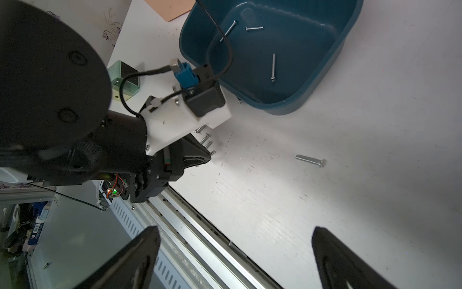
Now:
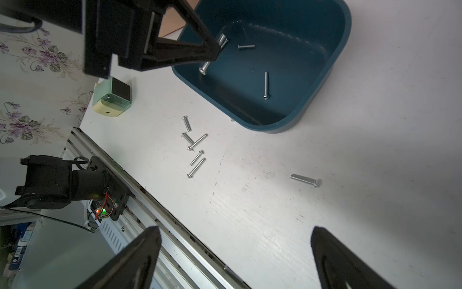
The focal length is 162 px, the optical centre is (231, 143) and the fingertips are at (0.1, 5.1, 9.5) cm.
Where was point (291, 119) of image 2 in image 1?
[297, 97]
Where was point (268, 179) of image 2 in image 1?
[273, 160]
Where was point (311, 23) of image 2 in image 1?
[321, 1]
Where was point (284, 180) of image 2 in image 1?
[289, 161]
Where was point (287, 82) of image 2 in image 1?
[295, 64]
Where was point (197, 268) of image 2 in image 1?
[203, 243]
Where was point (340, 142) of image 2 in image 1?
[346, 123]
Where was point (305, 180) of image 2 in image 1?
[309, 160]
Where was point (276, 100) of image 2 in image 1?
[283, 82]
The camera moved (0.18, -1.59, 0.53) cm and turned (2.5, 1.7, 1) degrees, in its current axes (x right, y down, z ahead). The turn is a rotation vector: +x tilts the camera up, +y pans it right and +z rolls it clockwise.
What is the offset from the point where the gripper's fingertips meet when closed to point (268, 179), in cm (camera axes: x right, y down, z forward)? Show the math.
Same point in image 1: (273, 160)
Lens distortion: small, but non-square pixels can throw off triangulation
Depth ≈ 23.4 cm
Right of the camera ≈ 5.4 cm
Down from the camera ≈ 4.8 cm
Offset = (right, down, depth) − fingertips = (5.4, 4.8, 23.4) − (0.1, 5.1, 9.5) = (5.3, -0.3, 13.9) cm
If I closed now, would that point be between the fingertips? no
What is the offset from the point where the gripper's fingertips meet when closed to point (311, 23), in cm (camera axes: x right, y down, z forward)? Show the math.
Same point in image 1: (321, 1)
Lens distortion: small
Corrected for the turn = (321, 1) rotated by (-2.5, -1.7, -1) degrees = (309, 14)
Disparity in y = 14 − 23 = -9 px, too small to triangulate
Depth ≈ 21.9 cm
Right of the camera ≈ 10.8 cm
Down from the camera ≈ -15.1 cm
Offset = (right, down, depth) − fingertips = (10.8, -15.1, 21.9) − (0.1, 5.1, 9.5) = (10.7, -20.2, 12.4) cm
If I closed now, would that point be between the fingertips? no
